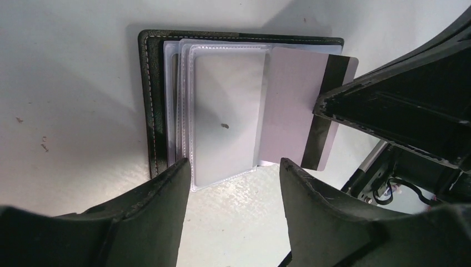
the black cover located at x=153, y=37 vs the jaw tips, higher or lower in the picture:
higher
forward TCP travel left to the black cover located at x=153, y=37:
3.4 cm
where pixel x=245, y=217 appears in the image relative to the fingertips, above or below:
below
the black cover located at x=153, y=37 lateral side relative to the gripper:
left
